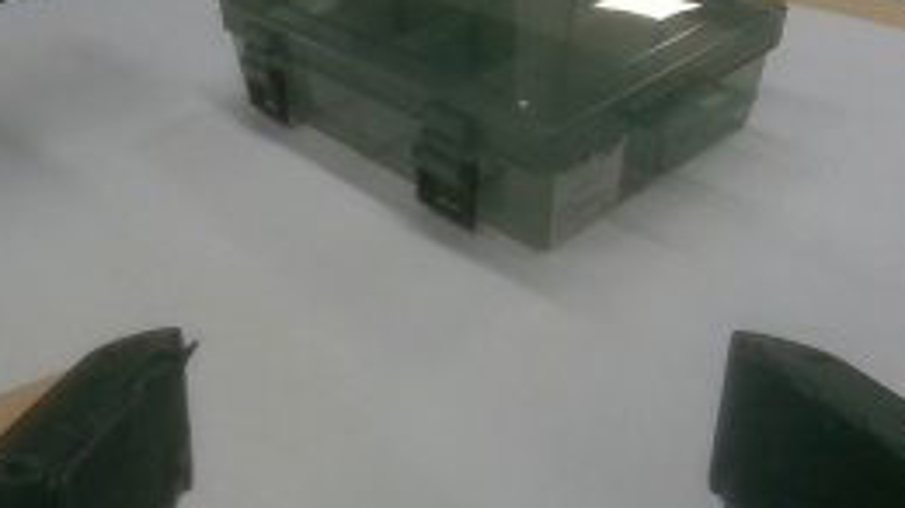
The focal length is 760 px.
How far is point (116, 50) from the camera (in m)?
0.421
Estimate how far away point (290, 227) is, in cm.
28.1
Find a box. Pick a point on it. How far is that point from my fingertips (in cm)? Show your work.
Where the fingertips would meet: at (445, 368), depth ≈ 11.2 cm
Box: at (527, 71), depth ≈ 26.9 cm
Ahead = object depth - fingertip depth = 26.9 - 11.2 = 15.7 cm
Right of the fingertips ≈ 4.2 cm
Down from the fingertips ≈ -9.6 cm
Distance = sqrt(ahead^2 + right^2 + down^2) = sqrt(15.7^2 + 4.2^2 + (-9.6)^2) = 18.9 cm
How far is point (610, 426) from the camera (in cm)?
20.1
